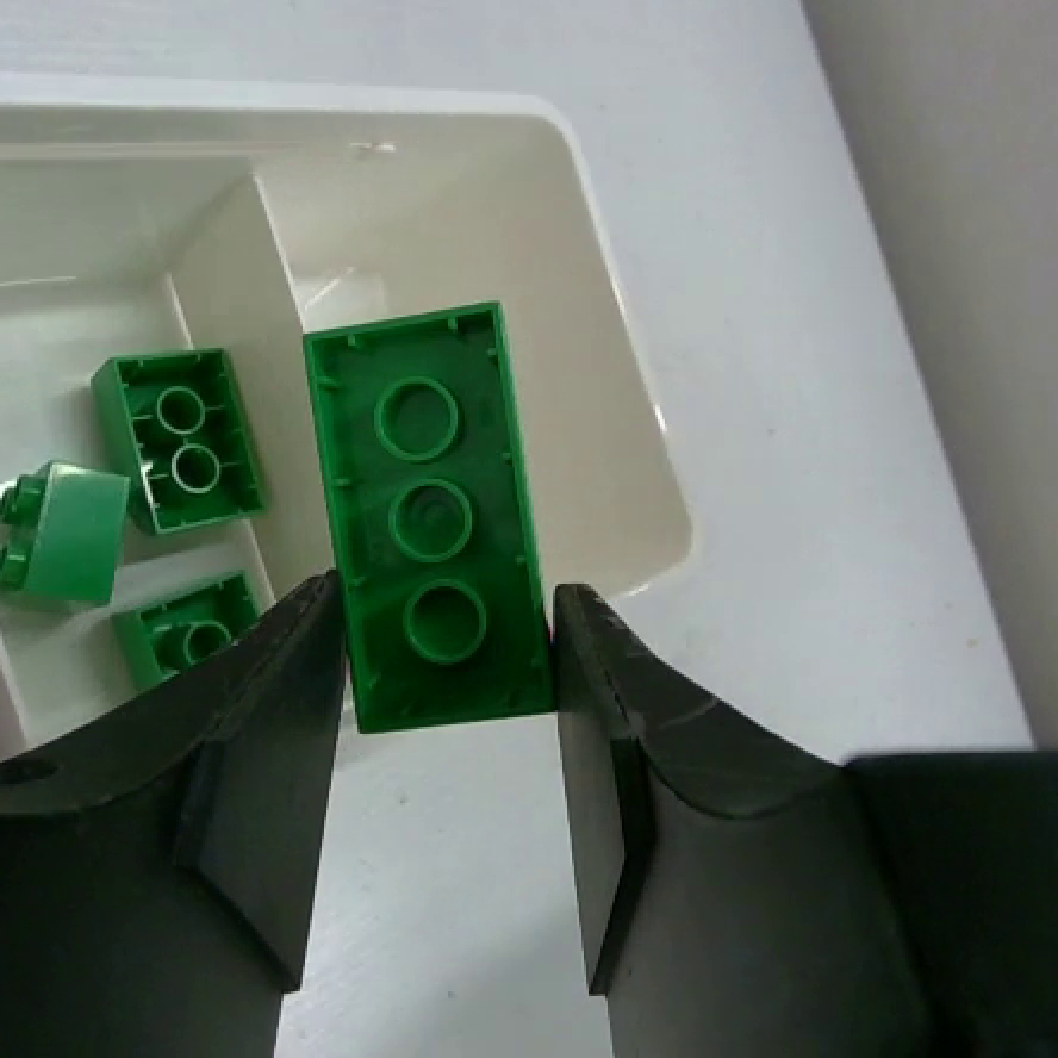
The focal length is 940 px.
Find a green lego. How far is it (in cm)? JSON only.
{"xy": [418, 437], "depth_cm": 14.4}
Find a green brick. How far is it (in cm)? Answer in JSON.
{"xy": [63, 511], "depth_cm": 21.3}
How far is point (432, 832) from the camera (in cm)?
30.2
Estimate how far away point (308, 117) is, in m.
0.21
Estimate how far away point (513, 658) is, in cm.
14.2
